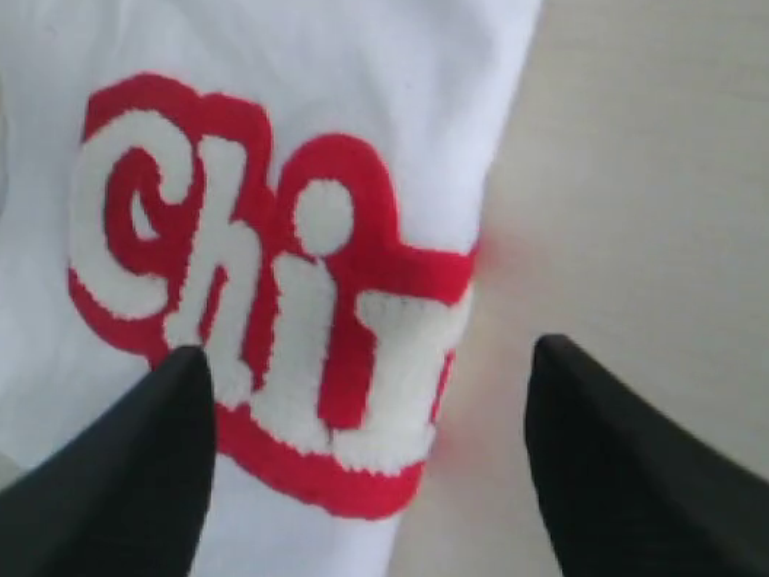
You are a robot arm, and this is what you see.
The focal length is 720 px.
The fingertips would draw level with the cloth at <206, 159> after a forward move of 12cm.
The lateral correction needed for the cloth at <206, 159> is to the left.
